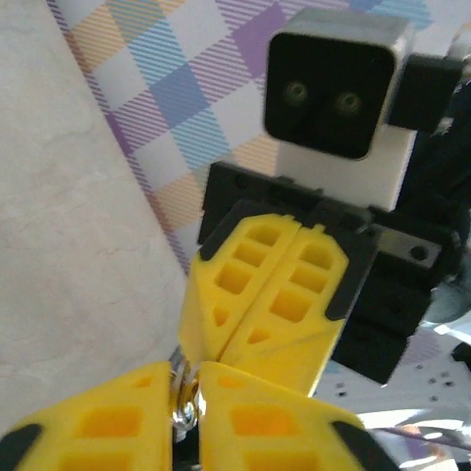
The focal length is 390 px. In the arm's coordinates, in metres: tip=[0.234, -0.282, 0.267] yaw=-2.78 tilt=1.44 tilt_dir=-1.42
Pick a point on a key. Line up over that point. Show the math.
Key: pixel (185, 397)
Going straight down, the gripper lands: left of the image
Error right in the image: about 0.002 m
Error up in the image: about -0.002 m
Image right, in the arm's axes = (cos(yaw), sin(yaw)) = (cos(-2.78), sin(-2.78)) = (-0.935, -0.354)
Image up, in the arm's axes = (-sin(yaw), cos(yaw)) = (0.354, -0.935)
Move = error right * image right + error up * image up = 0.002 * (-0.935, -0.354) + (-0.002) * (0.354, -0.935) = (-0.003, 0.001) m
Goal = tip + move = (0.234, -0.282) + (-0.003, 0.001) = (0.231, -0.281) m
Distance to move = sqrt((-0.003)^2 + 0.001^2) = 0.003 m
Lined up before moving (within 0.02 m)? 0.003 < 0.02, so yes
